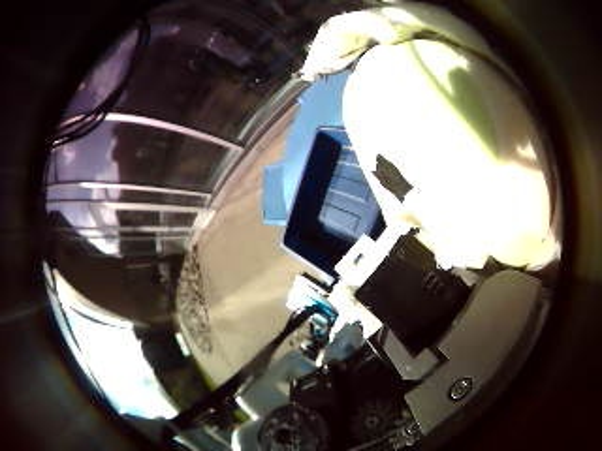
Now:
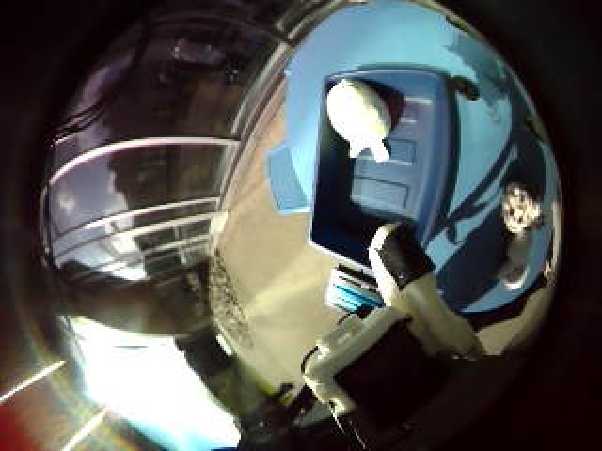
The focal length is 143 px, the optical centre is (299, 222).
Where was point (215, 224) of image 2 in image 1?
[200, 219]
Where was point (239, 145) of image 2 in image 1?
[242, 152]
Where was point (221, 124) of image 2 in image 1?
[230, 127]
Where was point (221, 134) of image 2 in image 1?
[227, 136]
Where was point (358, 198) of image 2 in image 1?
[323, 219]
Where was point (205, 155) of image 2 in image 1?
[208, 151]
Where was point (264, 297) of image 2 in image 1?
[232, 302]
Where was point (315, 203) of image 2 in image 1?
[290, 217]
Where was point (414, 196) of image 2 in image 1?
[362, 225]
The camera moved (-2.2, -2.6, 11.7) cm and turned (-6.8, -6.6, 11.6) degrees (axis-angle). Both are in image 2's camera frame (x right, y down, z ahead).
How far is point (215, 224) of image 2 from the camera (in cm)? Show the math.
Match in image 1: (200, 219)
Lens distortion: too large to triangulate
Depth by eye ~ 280.0 cm
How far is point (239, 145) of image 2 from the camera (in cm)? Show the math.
Match in image 1: (242, 152)
Lens distortion: too large to triangulate
Depth by eye ~ 153.5 cm
